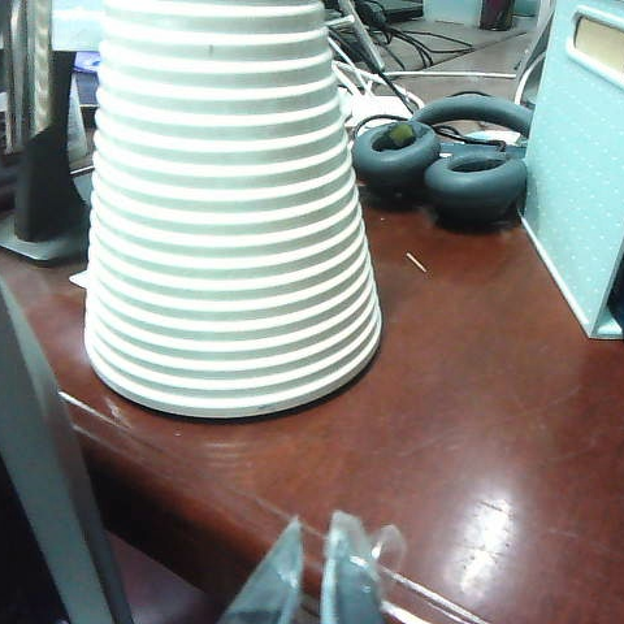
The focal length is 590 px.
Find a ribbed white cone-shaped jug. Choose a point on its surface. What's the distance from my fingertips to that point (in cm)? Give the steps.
Where the fingertips would meet: pixel (313, 550), depth ≈ 9.5 cm
Ribbed white cone-shaped jug: pixel (224, 209), depth ≈ 26.2 cm
Forward = object depth − fingertip depth = 26.2 − 9.5 = 16.7 cm
Right of the fingertips ≈ -5.6 cm
Down from the fingertips ≈ -8.4 cm
Straight-line distance = √(forward² + right² + down²) = √(16.7² + (-5.6)² + (-8.4)²) = 19.5 cm
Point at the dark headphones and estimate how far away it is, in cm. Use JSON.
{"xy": [445, 161], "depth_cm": 50.2}
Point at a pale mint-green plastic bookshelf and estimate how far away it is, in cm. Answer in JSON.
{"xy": [601, 170], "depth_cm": 37.2}
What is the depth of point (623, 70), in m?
0.35
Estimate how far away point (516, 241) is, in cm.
49.1
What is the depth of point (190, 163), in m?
0.25
